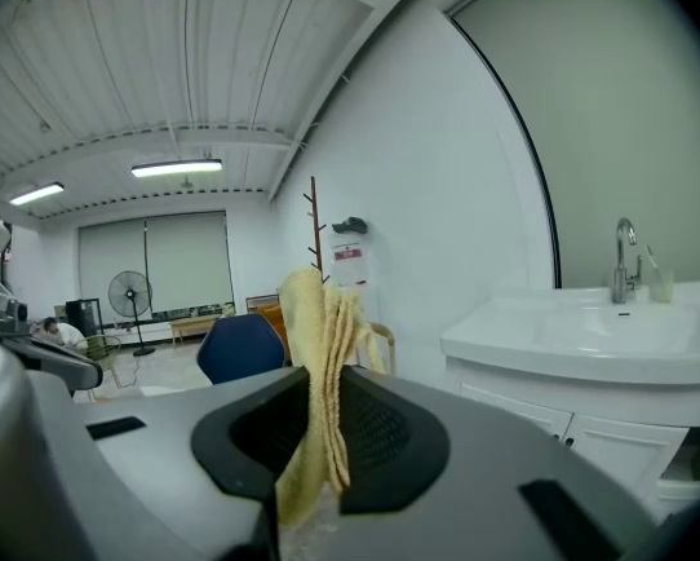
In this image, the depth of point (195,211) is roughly 304cm.
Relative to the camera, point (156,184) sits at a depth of 220cm.
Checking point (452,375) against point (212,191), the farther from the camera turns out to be point (212,191).
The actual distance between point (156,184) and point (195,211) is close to 93cm.
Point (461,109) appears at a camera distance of 72cm.
